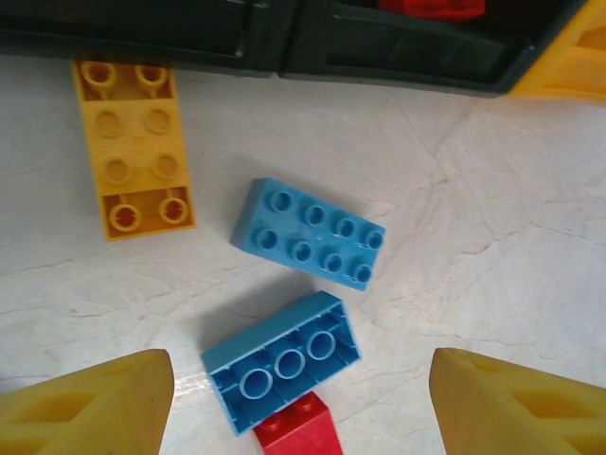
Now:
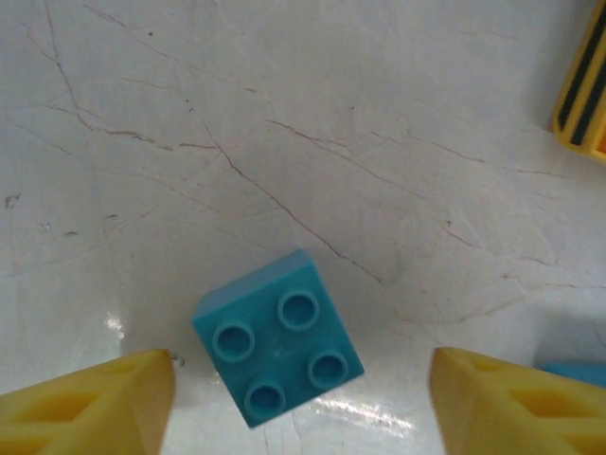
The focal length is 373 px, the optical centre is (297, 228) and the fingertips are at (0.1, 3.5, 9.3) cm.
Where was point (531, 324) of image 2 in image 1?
[182, 332]
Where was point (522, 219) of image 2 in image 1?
[129, 277]
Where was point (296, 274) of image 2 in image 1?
out of view
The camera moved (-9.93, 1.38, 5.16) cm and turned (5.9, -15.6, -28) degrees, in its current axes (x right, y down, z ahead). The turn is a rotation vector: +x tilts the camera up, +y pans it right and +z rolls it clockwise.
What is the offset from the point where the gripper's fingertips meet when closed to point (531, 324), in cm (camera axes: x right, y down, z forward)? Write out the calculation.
Match in image 1: (182, 332)
Lens distortion: small
With the camera's turn undone = (182, 332) rotated by (-5.9, 15.6, 28) degrees = (239, 325)
Parallax in x = 239 - 531 = -292 px
Pixels from centre = 239 - 297 = -58 px
Depth = (focal length * move right - pixels from centre * move ahead) / parallax = (373 * (-9.93) - (-58) * 5.16) / (-292) = (-3703.89 - (-299.28)) / (-292) = -3404.61 / (-292) = 11.7 cm
Right of the camera = (x - centre x) * depth / focal length = (531 - 297) * 11.7 / 373 = 7.3 cm
Down from the camera = (y - centre y) * depth / focal length = (324 - 228) * 11.7 / 373 = 3.0 cm
From the fingertips = (right, down, depth) - fingertips = (7.3, 3.0, 11.7) - (0.1, 3.5, 9.3) = (7.2, -0.5, 2.4) cm
If I closed now, would that point be between the fingertips? no
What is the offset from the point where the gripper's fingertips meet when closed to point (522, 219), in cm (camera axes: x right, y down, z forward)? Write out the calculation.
Match in image 1: (129, 277)
Lens distortion: small
With the camera's turn undone = (129, 277) rotated by (-5.9, 15.6, 28) degrees = (224, 254)
Parallax in x = 224 - 522 = -298 px
Pixels from centre = 224 - 297 = -73 px
Depth = (focal length * move right - pixels from centre * move ahead) / parallax = (373 * (-9.93) - (-73) * 5.16) / (-298) = (-3703.89 - (-376.68)) / (-298) = -3327.21 / (-298) = 11.2 cm
Right of the camera = (x - centre x) * depth / focal length = (522 - 297) * 11.2 / 373 = 6.8 cm
Down from the camera = (y - centre y) * depth / focal length = (219 - 228) * 11.2 / 373 = -0.3 cm
From the fingertips = (right, down, depth) - fingertips = (6.8, -0.3, 11.2) - (0.1, 3.5, 9.3) = (6.7, -3.8, 1.9) cm
If I closed now, would that point be between the fingertips? no
